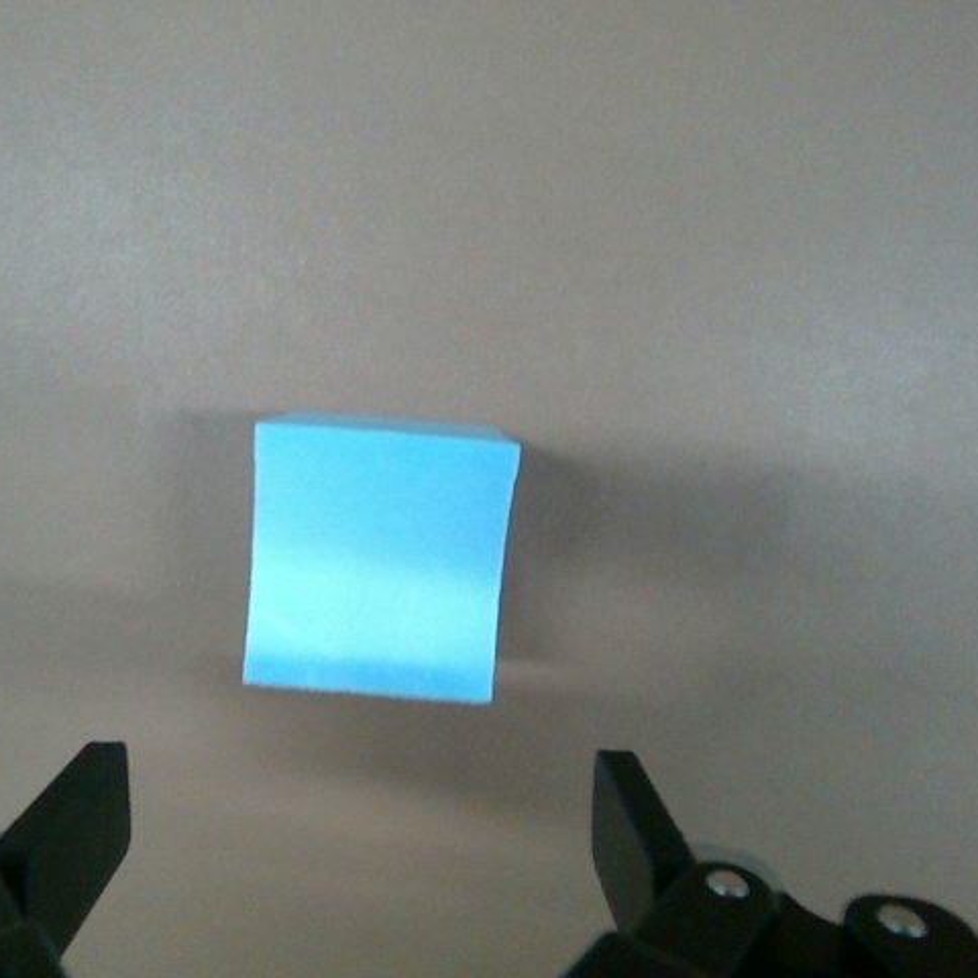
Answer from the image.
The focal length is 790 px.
### Horizontal and vertical move so the jaws point at the blue cube?
a. right 0.00m and down 0.05m b. right 0.00m and up 0.05m
b

